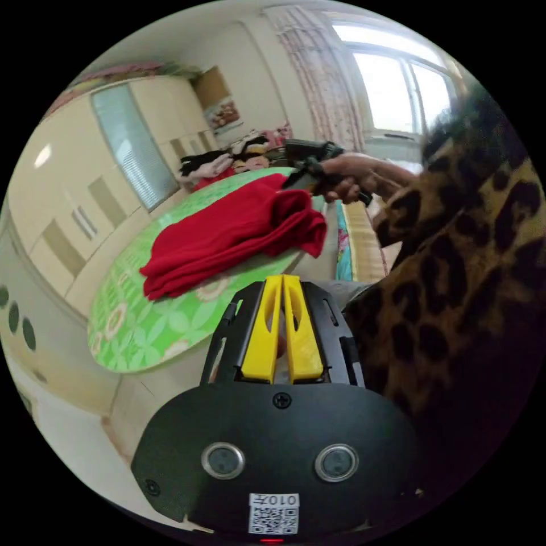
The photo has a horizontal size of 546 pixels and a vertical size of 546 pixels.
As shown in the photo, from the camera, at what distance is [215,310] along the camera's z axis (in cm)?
27.1

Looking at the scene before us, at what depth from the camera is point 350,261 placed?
77.3 cm

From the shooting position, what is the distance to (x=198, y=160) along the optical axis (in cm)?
135.7

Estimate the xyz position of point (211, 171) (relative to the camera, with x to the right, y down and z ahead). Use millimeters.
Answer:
(-680, -1150, 1408)

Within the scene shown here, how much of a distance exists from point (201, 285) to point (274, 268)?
165 millimetres

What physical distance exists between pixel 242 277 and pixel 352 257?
0.673 meters

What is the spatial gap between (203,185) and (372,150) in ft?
8.142

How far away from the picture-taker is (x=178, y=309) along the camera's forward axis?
11.66 inches

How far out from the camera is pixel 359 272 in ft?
2.340

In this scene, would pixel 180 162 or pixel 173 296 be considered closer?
pixel 173 296

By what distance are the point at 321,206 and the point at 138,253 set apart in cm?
85.7

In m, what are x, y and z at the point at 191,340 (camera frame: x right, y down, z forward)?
(-0.143, 0.106, 0.243)

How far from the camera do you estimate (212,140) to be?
1911 millimetres

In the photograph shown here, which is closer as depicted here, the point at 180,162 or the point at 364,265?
the point at 364,265

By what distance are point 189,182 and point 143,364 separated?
6.684ft

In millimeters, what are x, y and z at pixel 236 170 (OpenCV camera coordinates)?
(-546, -1555, 1962)

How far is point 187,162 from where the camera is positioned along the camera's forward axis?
1.366 metres

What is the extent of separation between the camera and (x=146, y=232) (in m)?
0.879

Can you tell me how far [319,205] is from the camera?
1.325 ft

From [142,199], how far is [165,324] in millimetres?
1676

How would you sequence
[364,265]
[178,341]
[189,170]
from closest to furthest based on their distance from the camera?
[178,341], [364,265], [189,170]

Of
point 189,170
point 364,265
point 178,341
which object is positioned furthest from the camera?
point 189,170
